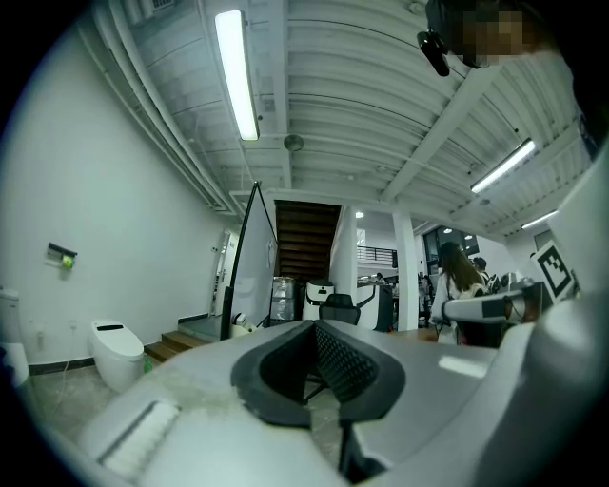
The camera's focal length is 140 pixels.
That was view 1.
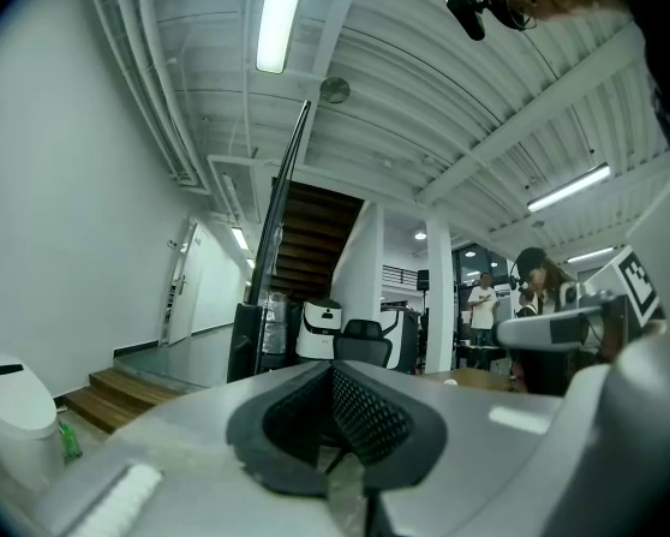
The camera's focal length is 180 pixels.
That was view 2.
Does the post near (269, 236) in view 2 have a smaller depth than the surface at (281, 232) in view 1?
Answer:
yes
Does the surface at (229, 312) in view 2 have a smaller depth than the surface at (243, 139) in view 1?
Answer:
no
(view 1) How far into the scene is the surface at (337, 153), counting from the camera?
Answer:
1.65 m
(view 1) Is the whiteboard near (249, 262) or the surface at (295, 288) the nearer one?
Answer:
the whiteboard near (249, 262)
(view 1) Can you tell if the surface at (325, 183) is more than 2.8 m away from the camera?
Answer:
no
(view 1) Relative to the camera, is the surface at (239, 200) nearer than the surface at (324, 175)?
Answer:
no
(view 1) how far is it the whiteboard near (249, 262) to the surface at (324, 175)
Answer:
1.83 m
